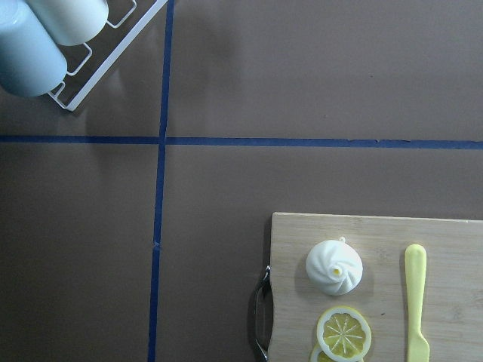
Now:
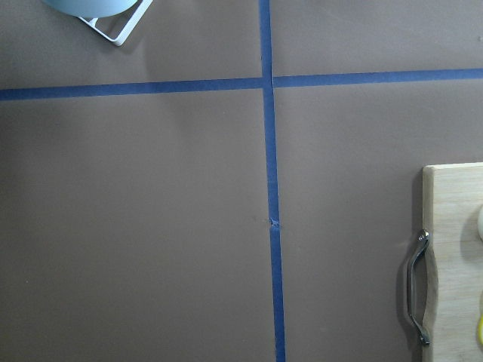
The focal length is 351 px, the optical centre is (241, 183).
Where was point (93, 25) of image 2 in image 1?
[55, 97]
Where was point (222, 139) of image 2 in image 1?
[127, 178]
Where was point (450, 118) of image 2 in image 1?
[298, 176]
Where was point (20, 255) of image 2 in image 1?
out of view
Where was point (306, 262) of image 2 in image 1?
[176, 278]
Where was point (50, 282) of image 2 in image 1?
[6, 265]
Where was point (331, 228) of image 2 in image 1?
[198, 254]
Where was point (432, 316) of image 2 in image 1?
[270, 340]
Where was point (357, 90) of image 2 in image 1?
[225, 150]
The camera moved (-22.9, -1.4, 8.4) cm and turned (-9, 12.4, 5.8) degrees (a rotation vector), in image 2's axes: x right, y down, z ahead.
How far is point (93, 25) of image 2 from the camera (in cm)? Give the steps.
In image 1: (55, 97)
Lens distortion: small
With the camera's turn undone = (55, 97) rotated by (9, -12.4, -5.8) degrees = (-85, 44)
Disparity in x = -85 − 93 = -178 px
Pixels from centre = -85 − 241 = -326 px
Depth = (focal length × move right − pixels from centre × move ahead) / disparity = (351 × (-22.9) − (-326) × 8.4) / (-178) = (-8037.9 − (-2738.4)) / (-178) = -5299.5 / (-178) = 29.8 cm
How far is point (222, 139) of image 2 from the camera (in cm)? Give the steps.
In image 1: (127, 178)
Lens distortion: small
With the camera's turn undone = (127, 178) rotated by (9, -12.4, -5.8) degrees = (30, 136)
Disparity in x = 30 − 222 = -192 px
Pixels from centre = 30 − 241 = -211 px
Depth = (focal length × move right − pixels from centre × move ahead) / disparity = (351 × (-22.9) − (-211) × 8.4) / (-192) = (-8037.9 − (-1772.4)) / (-192) = -6265.5 / (-192) = 32.6 cm
